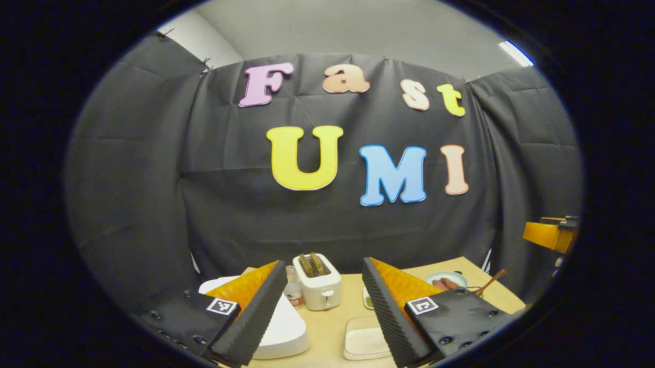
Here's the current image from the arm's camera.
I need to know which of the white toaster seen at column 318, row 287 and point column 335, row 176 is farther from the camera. Looks like point column 335, row 176.
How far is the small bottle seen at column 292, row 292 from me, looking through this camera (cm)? It's 50.4 centimetres away.
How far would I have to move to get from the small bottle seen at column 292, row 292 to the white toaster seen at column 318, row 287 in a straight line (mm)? Best guess: 113 millimetres.
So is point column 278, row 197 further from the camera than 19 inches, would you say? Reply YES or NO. YES
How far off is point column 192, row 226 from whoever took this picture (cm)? 77.1 centimetres.
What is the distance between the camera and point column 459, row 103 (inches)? Estimated at 32.8 inches.
